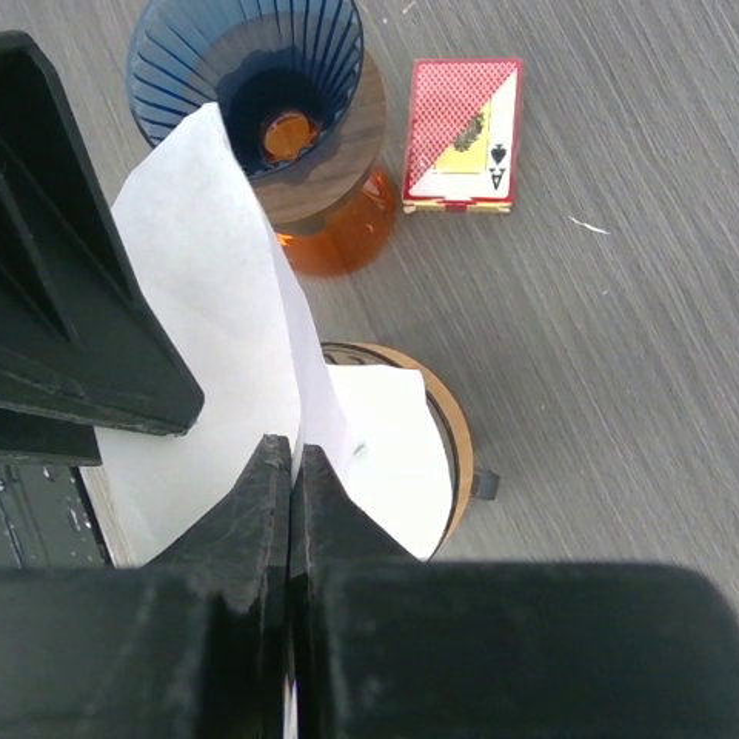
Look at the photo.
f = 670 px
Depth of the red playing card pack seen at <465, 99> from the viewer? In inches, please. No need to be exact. 16 in
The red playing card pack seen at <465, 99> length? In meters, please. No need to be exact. 0.09 m
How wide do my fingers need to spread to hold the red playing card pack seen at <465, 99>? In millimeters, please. 66 mm
